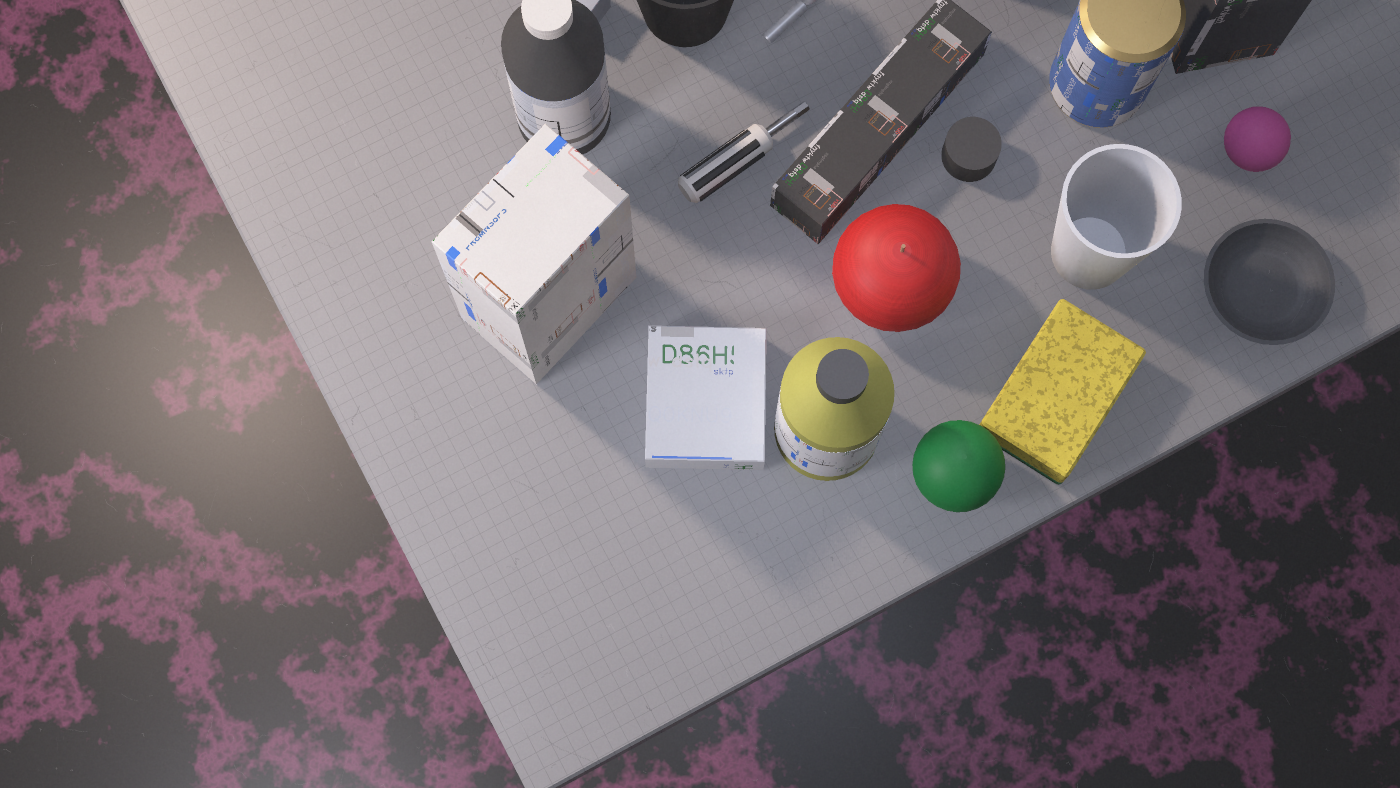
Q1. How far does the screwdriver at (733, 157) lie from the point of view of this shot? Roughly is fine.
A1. approximately 1.4 meters

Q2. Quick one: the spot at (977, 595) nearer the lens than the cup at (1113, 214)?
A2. no

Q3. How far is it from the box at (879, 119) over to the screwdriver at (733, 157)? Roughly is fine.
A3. approximately 0.1 meters

